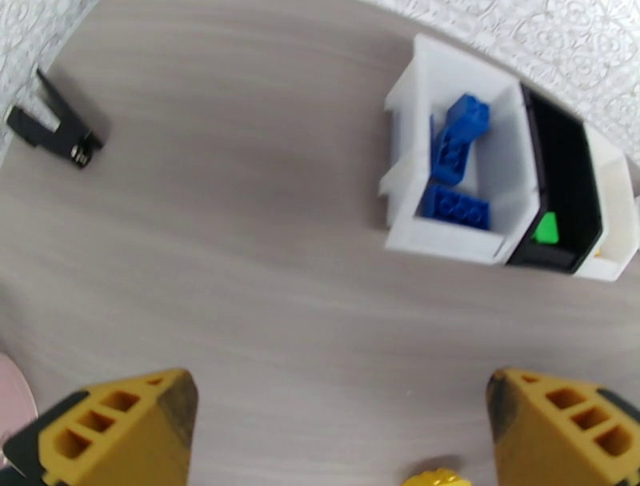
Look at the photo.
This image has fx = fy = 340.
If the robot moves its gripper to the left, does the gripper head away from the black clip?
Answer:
No
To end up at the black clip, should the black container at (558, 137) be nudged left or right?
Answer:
left
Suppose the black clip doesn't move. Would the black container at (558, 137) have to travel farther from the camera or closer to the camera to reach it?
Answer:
closer
